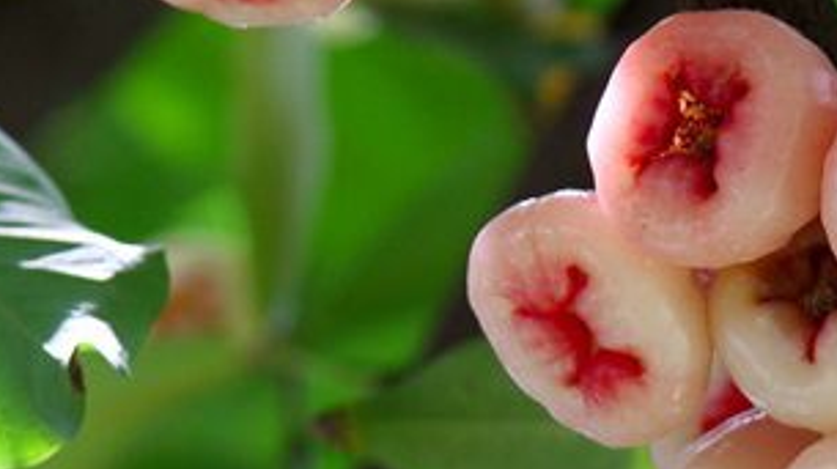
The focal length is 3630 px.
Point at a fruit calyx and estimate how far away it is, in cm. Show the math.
Position in the image: (577, 341)
Edge pixels: (541, 294), (618, 393)
Size in pixels = √((618 - 541)² + (393 - 294)²) = 125 px
True size ≈ 2.2 cm
Distance from the camera = focal length · true size / size in pixels = 3630 · 2.2 / 125 = 63.9 cm
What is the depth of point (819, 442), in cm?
63.4
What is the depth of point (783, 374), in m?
0.625
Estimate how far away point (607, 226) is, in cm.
63.6
